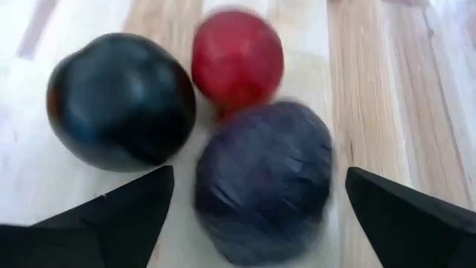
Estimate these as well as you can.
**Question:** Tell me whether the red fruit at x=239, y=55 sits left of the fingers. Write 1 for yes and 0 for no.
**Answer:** 1

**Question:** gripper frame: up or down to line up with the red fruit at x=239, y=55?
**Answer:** up

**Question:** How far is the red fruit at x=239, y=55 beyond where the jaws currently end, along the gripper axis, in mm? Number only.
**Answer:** 7

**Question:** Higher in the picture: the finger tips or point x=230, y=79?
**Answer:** point x=230, y=79

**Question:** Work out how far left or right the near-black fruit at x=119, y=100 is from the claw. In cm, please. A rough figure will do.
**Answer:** 5 left

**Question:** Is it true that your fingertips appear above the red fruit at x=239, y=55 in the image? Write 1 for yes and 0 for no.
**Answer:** 0

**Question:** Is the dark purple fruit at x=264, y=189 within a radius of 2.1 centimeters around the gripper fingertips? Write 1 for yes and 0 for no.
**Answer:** 0

